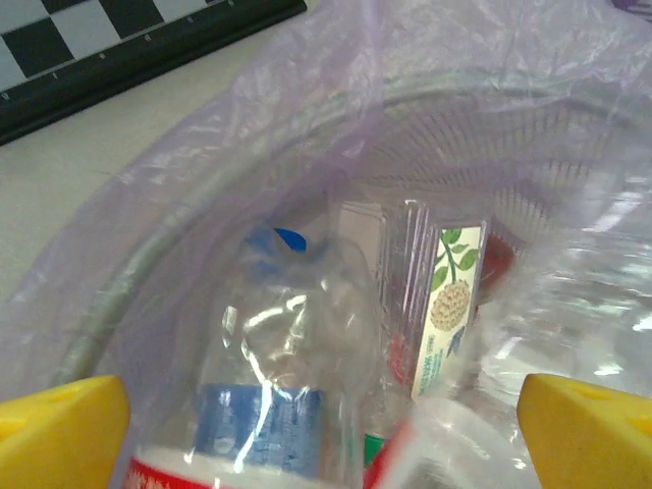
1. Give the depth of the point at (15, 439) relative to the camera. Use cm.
Roughly 6.3 cm from the viewpoint.
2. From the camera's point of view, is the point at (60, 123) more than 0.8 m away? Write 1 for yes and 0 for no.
0
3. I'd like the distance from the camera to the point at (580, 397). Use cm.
Depth: 7.5 cm.
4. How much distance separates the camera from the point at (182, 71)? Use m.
Maybe 0.377 m.
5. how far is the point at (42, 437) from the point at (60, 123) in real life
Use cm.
roughly 37.0 cm
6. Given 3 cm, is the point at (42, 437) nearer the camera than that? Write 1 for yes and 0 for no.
0
